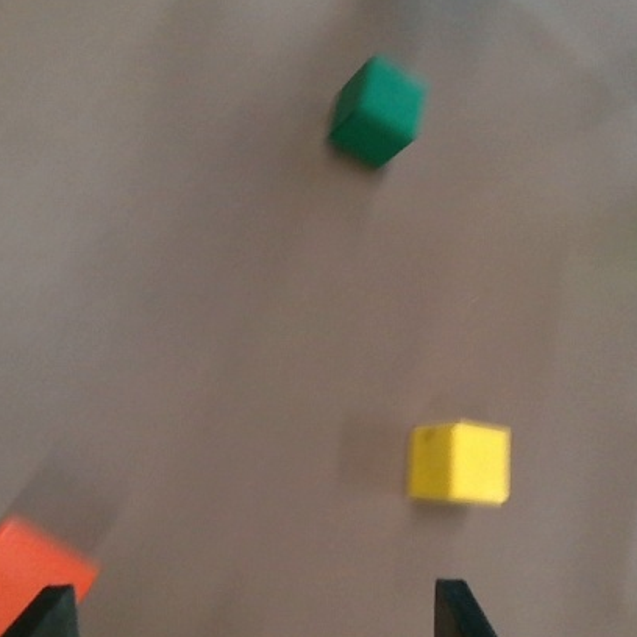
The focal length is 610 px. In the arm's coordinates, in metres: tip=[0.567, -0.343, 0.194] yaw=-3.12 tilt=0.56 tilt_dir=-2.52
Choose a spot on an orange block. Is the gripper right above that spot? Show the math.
Orange block: at (22, 559)
Where the gripper would land: (114, 545)
Gap right in the picture ≈ -0.050 m
Gap up in the picture ≈ -0.002 m
Picture right, in the arm's axes = (cos(yaw), sin(yaw)) = (cos(-3.12), sin(-3.12)) = (-1.000, -0.022)
Picture up, in the arm's axes = (-sin(yaw), cos(yaw)) = (0.022, -1.000)
Move = gap right × picture right + gap up × picture up = -0.050 × (-1.000, -0.022) + (-0.002) × (0.022, -1.000) = (0.050, 0.003) m
New position = tip + move = (0.567, -0.343) + (0.050, 0.003) = (0.617, -0.340) m
Length of the move = √(0.050² + 0.003²) = 0.050 m
Lined up (within 0.02 m)? 0.050 ≥ 0.02, so no
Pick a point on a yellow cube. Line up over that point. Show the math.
Yellow cube: at (459, 459)
Where the gripper would land: (114, 545)
Gap right in the picture ≈ 0.214 m
Gap up in the picture ≈ 0.048 m
Picture right, in the arm's axes = (cos(yaw), sin(yaw)) = (cos(-3.12), sin(-3.12)) = (-1.000, -0.022)
Picture up, in the arm's axes = (-sin(yaw), cos(yaw)) = (0.022, -1.000)
Move = gap right × picture right + gap up × picture up = 0.214 × (-1.000, -0.022) + 0.048 × (0.022, -1.000) = (-0.213, -0.053) m
New position = tip + move = (0.567, -0.343) + (-0.213, -0.053) = (0.354, -0.396) m
Length of the move = √((-0.213)² + (-0.053)²) = 0.219 m
Already lined up (within 0.02 m)? 0.219 ≥ 0.02, so no
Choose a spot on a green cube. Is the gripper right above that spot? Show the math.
Green cube: at (380, 106)
Where the gripper would land: (114, 545)
Gap right in the picture ≈ 0.160 m
Gap up in the picture ≈ 0.297 m
Picture right, in the arm's axes = (cos(yaw), sin(yaw)) = (cos(-3.12), sin(-3.12)) = (-1.000, -0.022)
Picture up, in the arm's axes = (-sin(yaw), cos(yaw)) = (0.022, -1.000)
Move = gap right × picture right + gap up × picture up = 0.160 × (-1.000, -0.022) + 0.297 × (0.022, -1.000) = (-0.153, -0.301) m
New position = tip + move = (0.567, -0.343) + (-0.153, -0.301) = (0.414, -0.644) m
Length of the move = √((-0.153)² + (-0.301)²) = 0.338 m
Lined up (within 0.02 m)? 0.338 ≥ 0.02, so no
